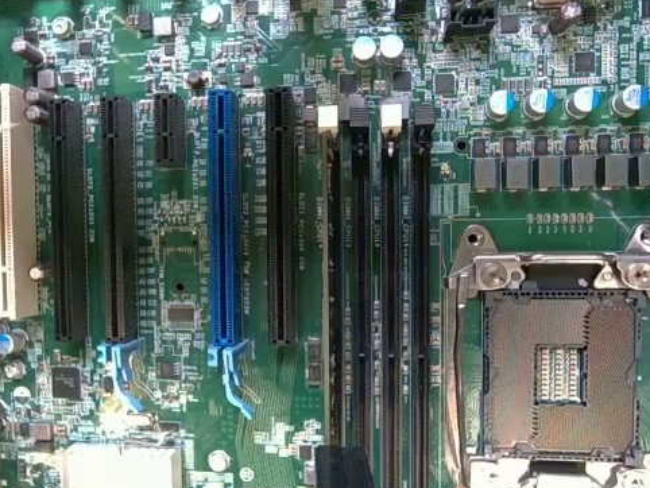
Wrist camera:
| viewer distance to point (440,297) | 189 mm. |
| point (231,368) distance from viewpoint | 181 mm. |
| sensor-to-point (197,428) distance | 198 mm. |
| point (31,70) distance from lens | 201 mm. |
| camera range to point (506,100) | 180 mm. |
